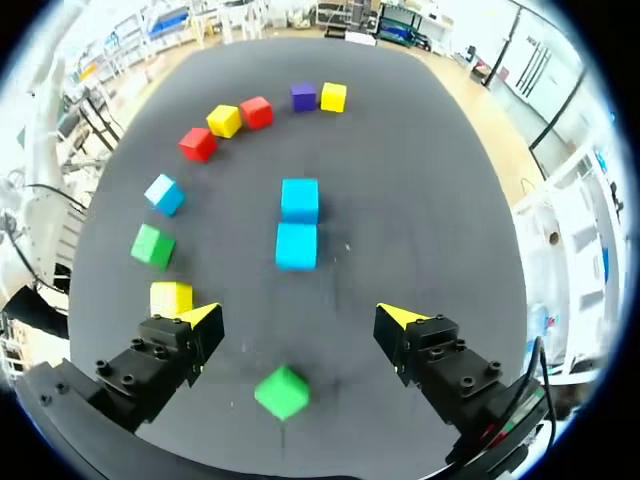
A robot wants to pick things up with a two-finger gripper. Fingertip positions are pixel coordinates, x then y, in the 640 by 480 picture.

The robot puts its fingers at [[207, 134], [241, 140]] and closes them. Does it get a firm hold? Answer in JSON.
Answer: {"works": false, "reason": "slips"}

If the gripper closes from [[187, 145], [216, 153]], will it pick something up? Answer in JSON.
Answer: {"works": true}

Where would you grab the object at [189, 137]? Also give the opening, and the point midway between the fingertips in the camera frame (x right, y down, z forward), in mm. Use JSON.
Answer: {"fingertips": [[182, 154], [207, 160]], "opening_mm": 44, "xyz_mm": [-134, -91, 218]}

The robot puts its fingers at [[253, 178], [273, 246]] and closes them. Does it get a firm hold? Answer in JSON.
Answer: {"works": false, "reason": "finger_hits_object"}

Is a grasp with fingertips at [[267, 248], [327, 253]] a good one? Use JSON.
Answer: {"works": true}

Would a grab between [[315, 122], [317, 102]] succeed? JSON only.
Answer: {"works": false, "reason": "finger_hits_object"}

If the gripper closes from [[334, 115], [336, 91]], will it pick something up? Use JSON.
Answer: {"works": true}

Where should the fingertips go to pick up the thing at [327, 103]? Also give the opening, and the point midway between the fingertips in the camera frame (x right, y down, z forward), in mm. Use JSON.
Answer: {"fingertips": [[320, 93], [349, 111]], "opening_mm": 58, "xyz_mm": [41, -187, 257]}

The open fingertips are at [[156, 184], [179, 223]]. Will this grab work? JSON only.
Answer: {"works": true}

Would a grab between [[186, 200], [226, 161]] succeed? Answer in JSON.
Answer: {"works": false, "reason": "finger_hits_object"}

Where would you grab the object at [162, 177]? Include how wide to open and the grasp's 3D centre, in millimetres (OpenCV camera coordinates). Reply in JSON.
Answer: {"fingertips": [[148, 215], [183, 175]], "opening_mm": 62, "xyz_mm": [-160, -43, 200]}

